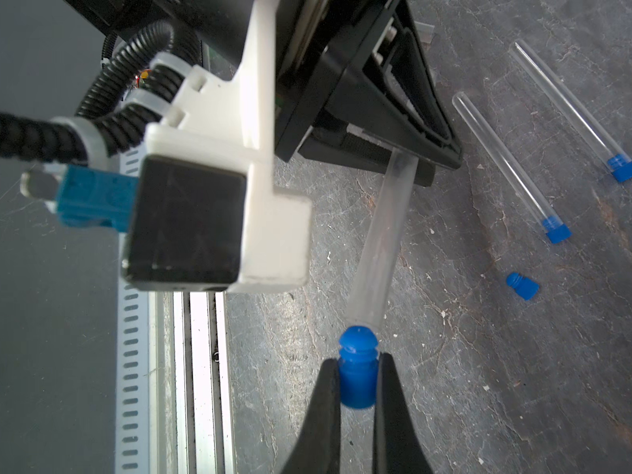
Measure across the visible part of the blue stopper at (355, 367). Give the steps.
Actual size ≈ 1.3 cm
Edge pixels: (339, 367), (378, 367)
Apparent size = 378 − 339 = 39 px
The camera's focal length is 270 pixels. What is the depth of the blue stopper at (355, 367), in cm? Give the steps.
Distance = focal length × actual size / apparent size = 270 × 1.3 / 39 = 9.0 cm
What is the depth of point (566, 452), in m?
0.211
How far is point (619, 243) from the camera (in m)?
0.230
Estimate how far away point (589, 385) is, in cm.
21.6
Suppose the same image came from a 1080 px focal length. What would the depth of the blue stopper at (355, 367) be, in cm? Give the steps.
Distance = focal length × actual size / apparent size = 1080 × 1.3 / 39 = 36.0 cm
